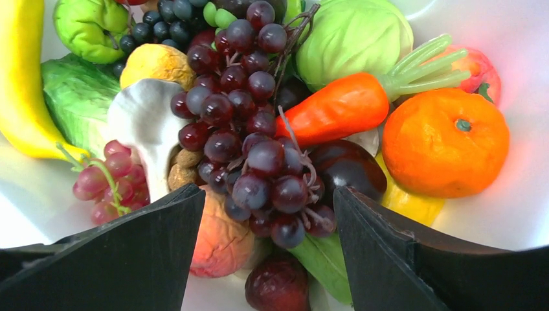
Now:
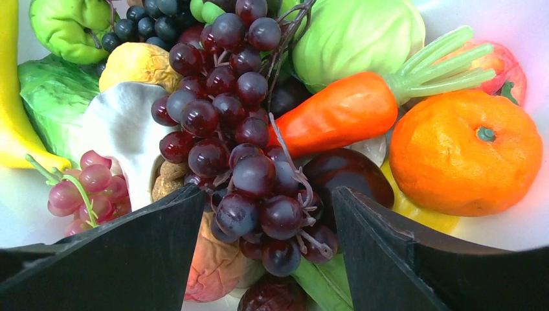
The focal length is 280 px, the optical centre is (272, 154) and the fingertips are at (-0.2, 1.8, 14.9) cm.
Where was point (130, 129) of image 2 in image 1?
[149, 121]
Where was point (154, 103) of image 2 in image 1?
[173, 98]
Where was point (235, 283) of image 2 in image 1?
[244, 260]
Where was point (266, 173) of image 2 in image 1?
[277, 154]
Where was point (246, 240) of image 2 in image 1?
[256, 217]
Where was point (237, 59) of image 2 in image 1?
[248, 60]
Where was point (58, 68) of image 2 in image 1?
[77, 67]
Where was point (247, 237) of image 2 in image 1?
[258, 214]
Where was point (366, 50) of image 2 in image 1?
[362, 54]
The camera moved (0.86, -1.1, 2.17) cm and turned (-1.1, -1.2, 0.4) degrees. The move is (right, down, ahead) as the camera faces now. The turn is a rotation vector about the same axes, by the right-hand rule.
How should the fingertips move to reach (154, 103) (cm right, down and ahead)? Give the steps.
In image 1: (173, 98)
Lens distortion: small
With the camera's turn undone = (173, 98) rotated by (1.1, 1.2, -0.4) degrees = (179, 93)
Shift in x = 179 - 154 = 25 px
Pixels from centre = 179 - 272 = -93 px
Depth = (focal length * move right - pixels from centre * move ahead) / shift = (280 * 0.86 - (-93) * 2.17) / 25 = (240.8 - (-201.81)) / 25 = 442.61 / 25 = 17.7 cm
Right of the camera = (x - centre x) * depth / focal length = (154 - 272) * 17.7 / 280 = -7.5 cm
Down from the camera = (y - centre y) * depth / focal length = (103 - 154) * 17.7 / 280 = -3.2 cm
Offset = (right, down, depth) - fingertips = (-7.5, -3.2, 17.7) - (-0.2, 1.8, 14.9) = (-7.3, -5.0, 2.8) cm
Would closing now pinch that exact spot? no
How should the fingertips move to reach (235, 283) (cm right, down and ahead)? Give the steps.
In image 1: (244, 260)
Lens distortion: small
With the camera's turn undone = (244, 260) rotated by (1.1, 1.2, -0.4) degrees = (251, 254)
Shift in y = 254 - 283 = -29 px
Pixels from centre = 254 - 154 = 100 px
Depth = (focal length * move down - pixels from centre * move ahead) / shift = (280 * (-1.1) - 100 * 2.17) / (-29) = (-308 - 217) / (-29) = -525 / (-29) = 18.1 cm
Right of the camera = (x - centre x) * depth / focal length = (235 - 272) * 18.1 / 280 = -2.4 cm
Down from the camera = (y - centre y) * depth / focal length = (283 - 154) * 18.1 / 280 = 8.3 cm
Offset = (right, down, depth) - fingertips = (-2.4, 8.3, 18.1) - (-0.2, 1.8, 14.9) = (-2.2, 6.5, 3.2) cm
Would closing now pinch that exact spot? no
